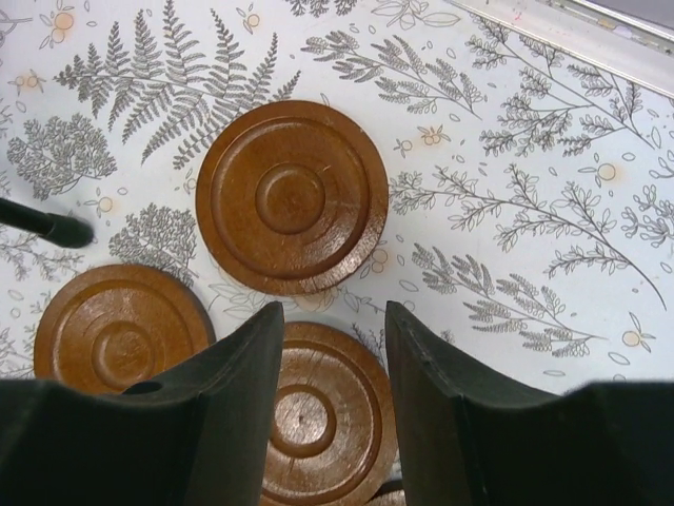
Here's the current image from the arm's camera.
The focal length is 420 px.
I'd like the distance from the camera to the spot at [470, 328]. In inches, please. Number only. 8.9
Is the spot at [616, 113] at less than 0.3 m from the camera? Yep.
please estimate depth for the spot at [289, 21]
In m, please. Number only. 0.244
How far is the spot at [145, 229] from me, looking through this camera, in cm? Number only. 25.0
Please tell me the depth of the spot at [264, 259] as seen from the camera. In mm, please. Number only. 233
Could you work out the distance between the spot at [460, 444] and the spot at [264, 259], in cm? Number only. 18.4
